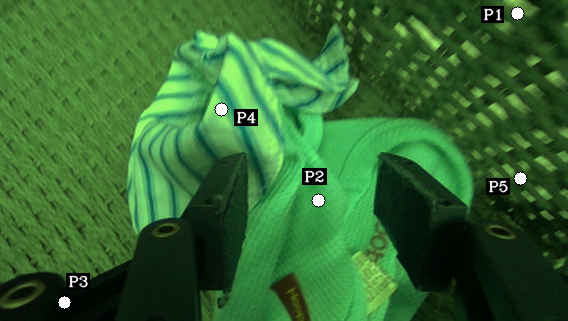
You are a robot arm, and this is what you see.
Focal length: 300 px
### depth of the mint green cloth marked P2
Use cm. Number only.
12.9

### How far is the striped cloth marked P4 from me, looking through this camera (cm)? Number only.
11.3

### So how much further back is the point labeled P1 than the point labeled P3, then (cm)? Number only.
3.6

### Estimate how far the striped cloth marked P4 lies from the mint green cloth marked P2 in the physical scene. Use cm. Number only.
5.5

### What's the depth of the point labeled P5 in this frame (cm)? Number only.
14.2

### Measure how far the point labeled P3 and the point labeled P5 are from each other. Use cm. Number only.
17.6

